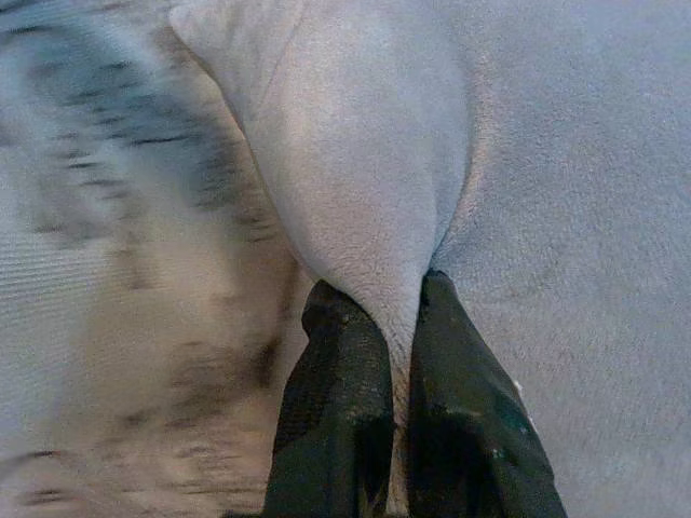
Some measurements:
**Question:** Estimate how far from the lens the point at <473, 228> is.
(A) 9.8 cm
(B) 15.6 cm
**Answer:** (A)

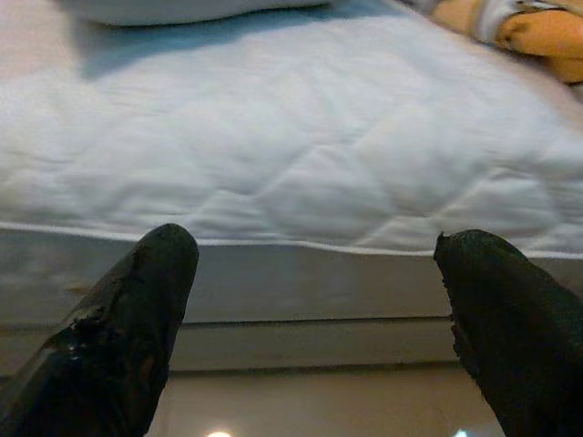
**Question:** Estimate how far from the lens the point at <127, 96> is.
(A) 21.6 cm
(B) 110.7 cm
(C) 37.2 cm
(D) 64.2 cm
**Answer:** (C)

